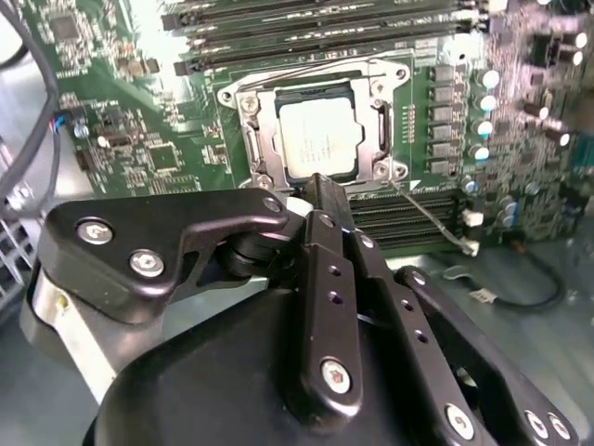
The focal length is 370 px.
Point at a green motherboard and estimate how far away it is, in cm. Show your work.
Pixel: (160, 78)
Edges: (68, 126), (569, 126)
Apparent span = 569 − 68 = 501 px
Actual span ≈ 28.4 cm
Depth = focal length × actual span ÷ apparent span = 370 × 28.4 ÷ 501 = 21.0 cm
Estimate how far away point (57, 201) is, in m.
0.250
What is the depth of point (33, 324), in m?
0.079
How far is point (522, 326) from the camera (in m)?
0.192
